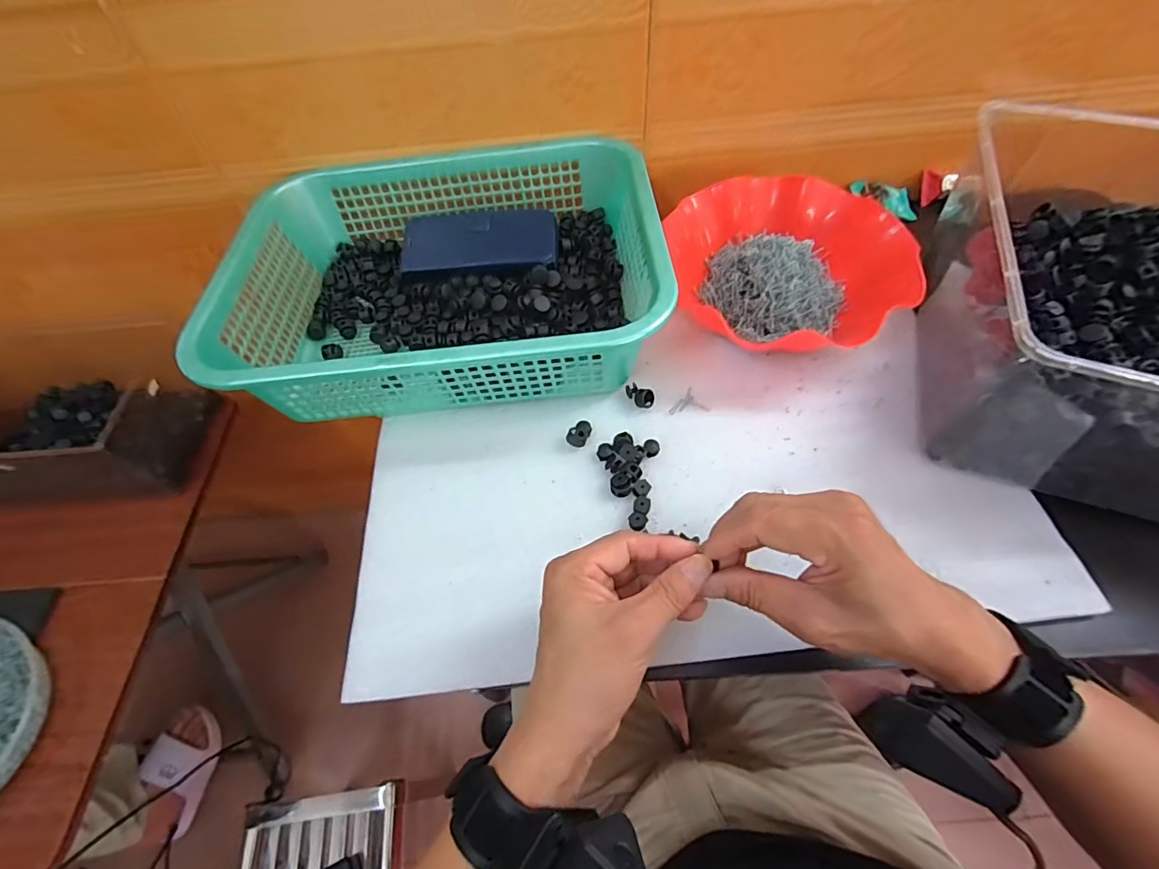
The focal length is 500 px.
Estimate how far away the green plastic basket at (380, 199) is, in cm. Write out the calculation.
Endpoints: (177, 341), (677, 287)
True size ≈ 47.5 cm
Size in the image = √((677 − 177)² + (341 − 287)²) = 503 px
Depth = focal length × true size / size in the image = 500 × 47.5 / 503 = 47.2 cm
